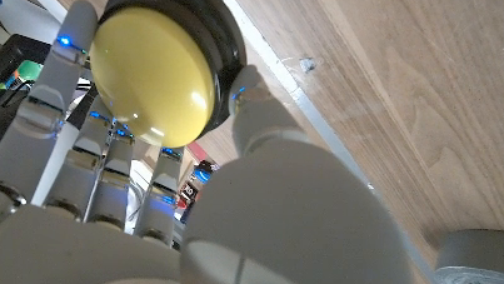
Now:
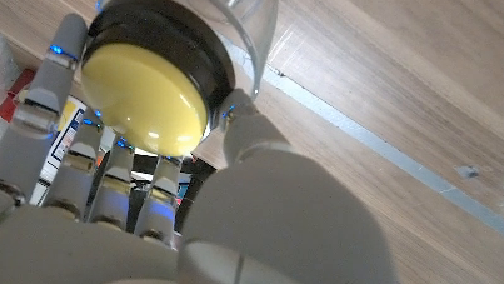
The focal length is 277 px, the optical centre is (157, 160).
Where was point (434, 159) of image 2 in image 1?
[287, 50]
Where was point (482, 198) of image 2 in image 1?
[315, 99]
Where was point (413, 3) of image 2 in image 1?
out of view
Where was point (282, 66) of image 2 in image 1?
out of view
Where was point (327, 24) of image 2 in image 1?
out of view
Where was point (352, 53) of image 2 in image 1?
out of view
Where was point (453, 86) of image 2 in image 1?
out of view
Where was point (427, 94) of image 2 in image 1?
out of view
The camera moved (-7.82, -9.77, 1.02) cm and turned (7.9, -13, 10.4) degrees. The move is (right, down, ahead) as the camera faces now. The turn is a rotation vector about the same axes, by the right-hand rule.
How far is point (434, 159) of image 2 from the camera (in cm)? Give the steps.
Match in image 1: (287, 50)
Lens distortion: small, but non-square pixels can throw off triangulation
Depth ≈ 26.3 cm
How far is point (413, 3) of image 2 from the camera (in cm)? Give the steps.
Match in image 1: out of view, so can't triangulate
Depth ≈ 17.0 cm
